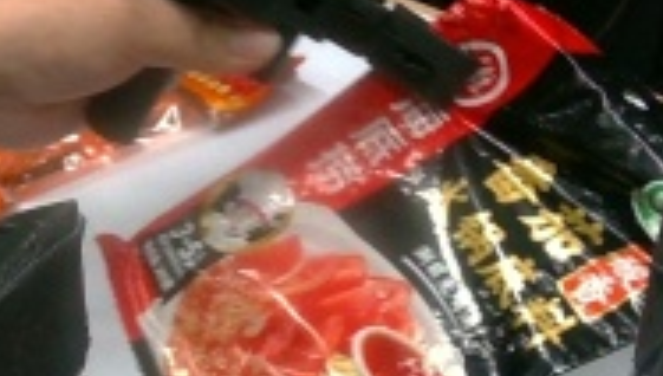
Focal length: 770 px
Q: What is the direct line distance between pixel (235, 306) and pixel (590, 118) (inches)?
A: 5.6 inches
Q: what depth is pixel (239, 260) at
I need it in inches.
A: 11.5 inches
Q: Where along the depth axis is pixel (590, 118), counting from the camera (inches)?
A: 11.0 inches
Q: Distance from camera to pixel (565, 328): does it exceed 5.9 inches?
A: Yep
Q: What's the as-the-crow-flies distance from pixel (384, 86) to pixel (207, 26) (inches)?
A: 3.1 inches
